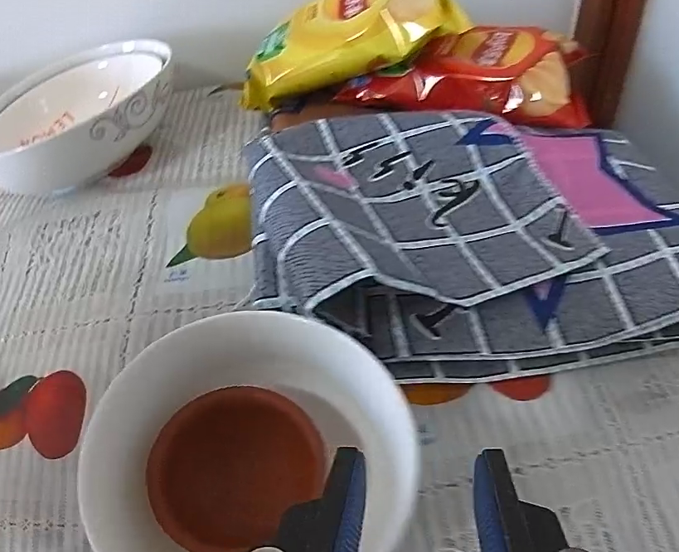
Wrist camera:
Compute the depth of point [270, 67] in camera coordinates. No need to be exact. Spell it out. Three hundred eighty-three millimetres.
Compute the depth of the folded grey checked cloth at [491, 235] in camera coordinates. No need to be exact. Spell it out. Two hundred seventy-one millimetres.
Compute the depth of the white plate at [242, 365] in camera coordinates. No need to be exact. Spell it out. Two hundred four millimetres.
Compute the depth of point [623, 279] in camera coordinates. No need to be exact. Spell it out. Two hundred forty-three millimetres.
